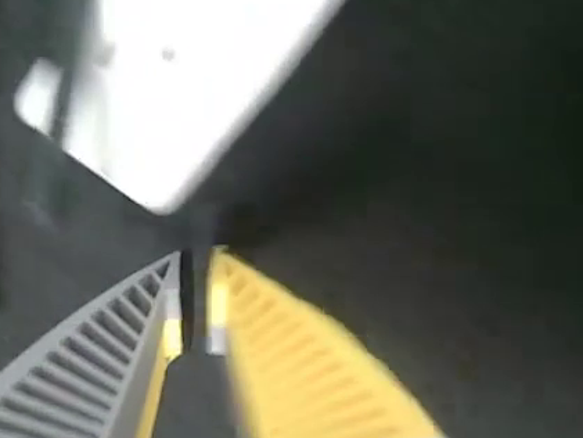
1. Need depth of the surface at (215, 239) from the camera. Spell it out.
Twelve centimetres
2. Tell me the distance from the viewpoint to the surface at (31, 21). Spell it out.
Eleven centimetres
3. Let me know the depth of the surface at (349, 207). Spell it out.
Twelve centimetres
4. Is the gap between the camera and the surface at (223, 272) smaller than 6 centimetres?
No
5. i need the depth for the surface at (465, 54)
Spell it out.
Eleven centimetres
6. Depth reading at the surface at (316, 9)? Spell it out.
Ten centimetres
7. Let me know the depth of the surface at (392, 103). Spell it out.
Eleven centimetres
